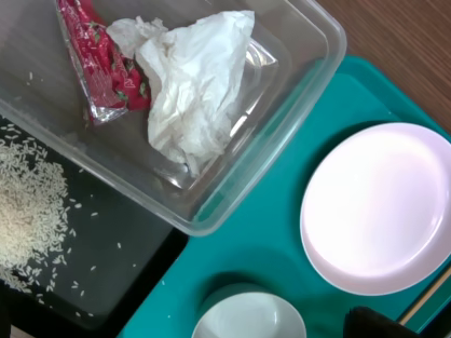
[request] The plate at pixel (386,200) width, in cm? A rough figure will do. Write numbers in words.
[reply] Nineteen centimetres.
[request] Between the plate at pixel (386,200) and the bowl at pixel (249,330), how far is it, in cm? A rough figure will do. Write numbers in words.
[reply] Twenty-one centimetres.
